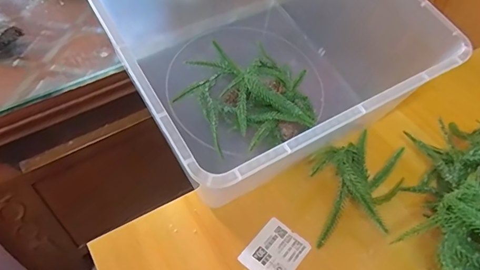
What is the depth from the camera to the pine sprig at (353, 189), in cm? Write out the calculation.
Edge pixels: (402, 147), (317, 247)
True size across the line of sight ~ 13.6 cm
Size in pixels = sqrt((402 - 317)**2 + (247 - 147)**2) = 131 px
Focal length ~ 400 px
Distance = focal length * true size / size in pixels = 400 * 13.6 / 131 = 41.5 cm
